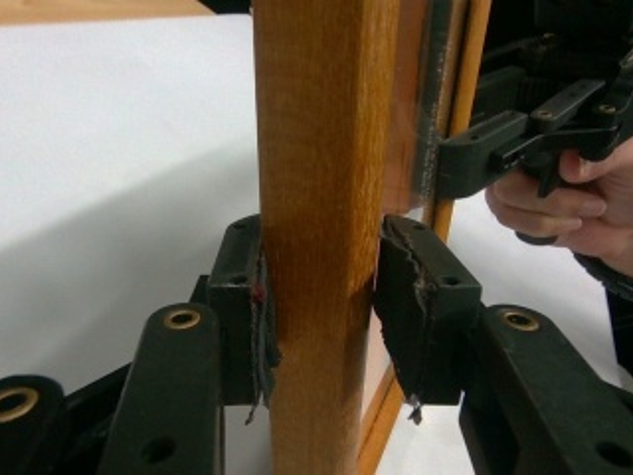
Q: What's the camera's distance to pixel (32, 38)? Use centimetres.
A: Depth: 28.6 centimetres.
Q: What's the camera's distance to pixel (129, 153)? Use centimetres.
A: Depth: 25.3 centimetres.
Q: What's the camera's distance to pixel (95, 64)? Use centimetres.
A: Depth: 30.1 centimetres.
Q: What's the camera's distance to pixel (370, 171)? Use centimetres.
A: Depth: 7.7 centimetres.
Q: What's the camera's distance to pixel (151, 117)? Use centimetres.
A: Depth: 28.9 centimetres.
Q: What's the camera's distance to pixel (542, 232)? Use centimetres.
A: Depth: 25.2 centimetres.
